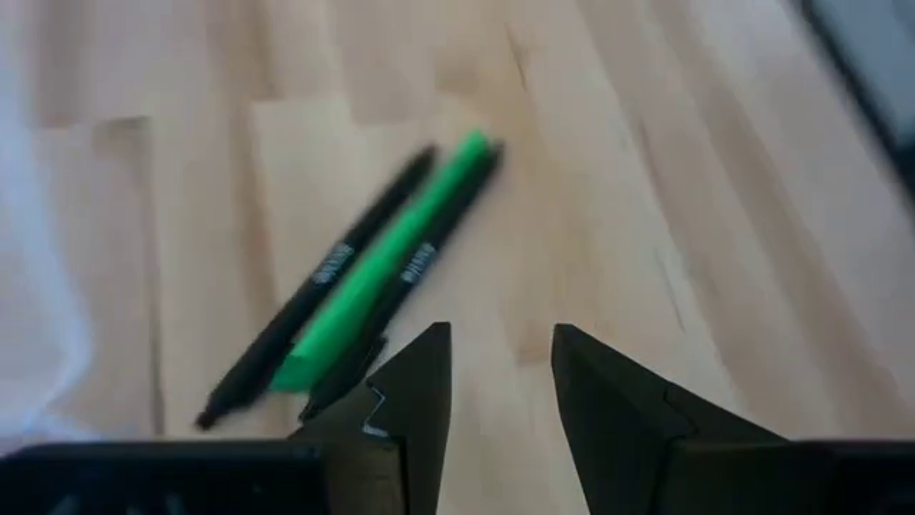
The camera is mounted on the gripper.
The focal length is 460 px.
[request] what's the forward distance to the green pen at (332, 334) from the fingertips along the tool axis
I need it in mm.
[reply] 63 millimetres.
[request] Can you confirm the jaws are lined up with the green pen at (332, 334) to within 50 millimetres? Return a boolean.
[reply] False
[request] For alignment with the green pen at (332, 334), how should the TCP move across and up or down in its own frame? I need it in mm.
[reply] Left by 60 millimetres, then down by 32 millimetres.
